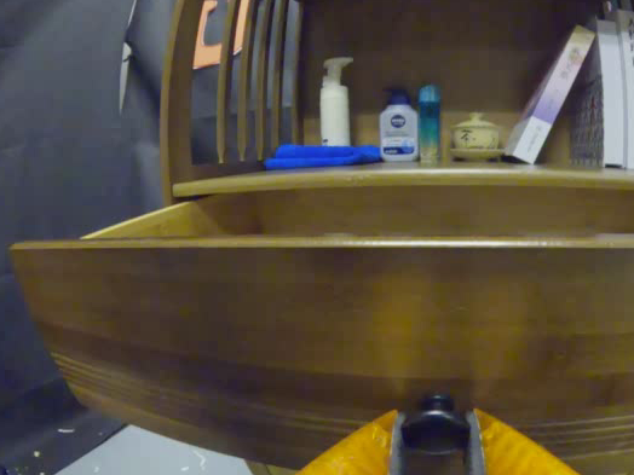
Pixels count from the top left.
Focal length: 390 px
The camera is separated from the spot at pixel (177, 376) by eighteen centimetres.
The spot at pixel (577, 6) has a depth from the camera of forty-four centimetres.
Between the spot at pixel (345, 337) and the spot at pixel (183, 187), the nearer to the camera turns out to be the spot at pixel (345, 337).
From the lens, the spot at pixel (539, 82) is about forty-nine centimetres away.
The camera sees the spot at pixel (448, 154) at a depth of fifty-eight centimetres.
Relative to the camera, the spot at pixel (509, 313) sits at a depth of twelve centimetres.
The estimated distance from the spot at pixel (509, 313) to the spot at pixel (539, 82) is fifty-six centimetres.
